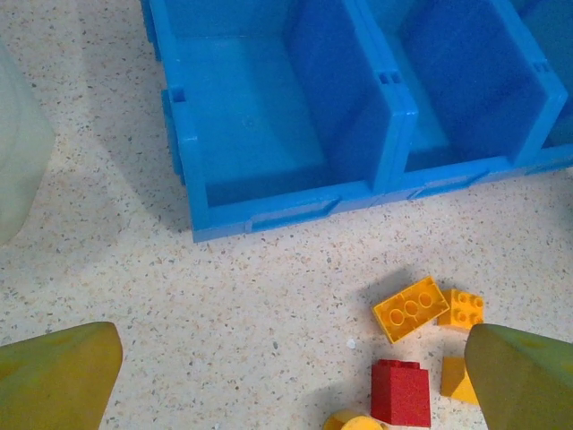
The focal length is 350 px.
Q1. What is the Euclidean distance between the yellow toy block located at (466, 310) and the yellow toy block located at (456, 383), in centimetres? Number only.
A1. 6.1

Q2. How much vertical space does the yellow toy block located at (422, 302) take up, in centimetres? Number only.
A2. 2.2

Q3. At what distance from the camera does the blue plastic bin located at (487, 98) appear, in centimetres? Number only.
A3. 33.4

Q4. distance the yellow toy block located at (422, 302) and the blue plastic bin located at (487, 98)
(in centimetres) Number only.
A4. 20.7

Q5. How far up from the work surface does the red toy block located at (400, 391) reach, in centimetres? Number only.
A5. 3.2

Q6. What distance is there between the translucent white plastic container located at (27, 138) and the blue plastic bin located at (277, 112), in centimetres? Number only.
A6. 21.0

